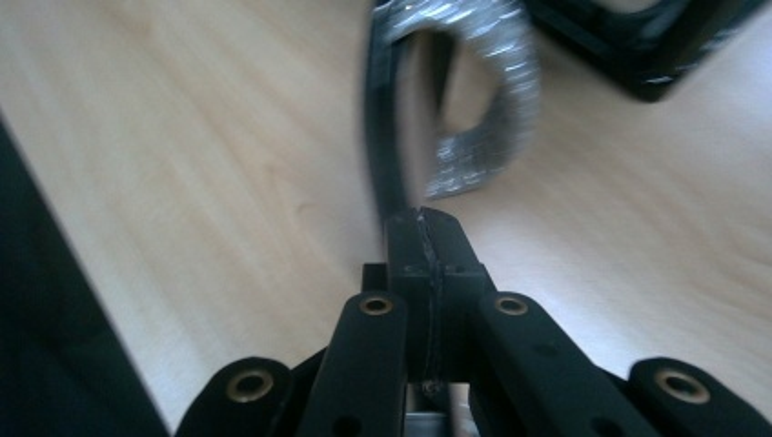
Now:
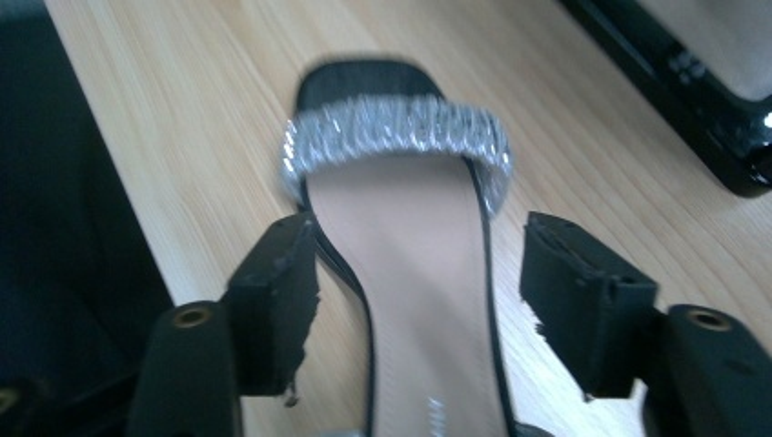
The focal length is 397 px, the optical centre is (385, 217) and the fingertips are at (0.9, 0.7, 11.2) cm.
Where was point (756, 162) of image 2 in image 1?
[646, 67]
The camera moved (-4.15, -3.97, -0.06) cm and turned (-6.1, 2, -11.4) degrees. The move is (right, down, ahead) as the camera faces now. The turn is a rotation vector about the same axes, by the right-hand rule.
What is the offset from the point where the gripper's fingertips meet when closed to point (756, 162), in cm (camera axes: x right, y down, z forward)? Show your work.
Same point in image 1: (646, 67)
Lens distortion: small
Corrected for the turn = (646, 67) rotated by (6.1, -2, 11.4) degrees = (665, 76)
Shift in x = 665 - 756 = -91 px
Pixels from centre = 665 - 385 = 280 px
Depth = (focal length × move right - pixels from centre × move ahead) / shift = (397 × (-4.15) - 280 × (-0.06)) / (-91) = (-1647.55 - (-16.8)) / (-91) = -1630.75 / (-91) = 17.9 cm
Right of the camera ≈ 16.9 cm
Down from the camera ≈ -2.5 cm
Offset = (right, down, depth) - fingertips = (16.9, -2.5, 17.9) - (0.9, 0.7, 11.2) = (16.0, -3.2, 6.7) cm
Between the fingers? no
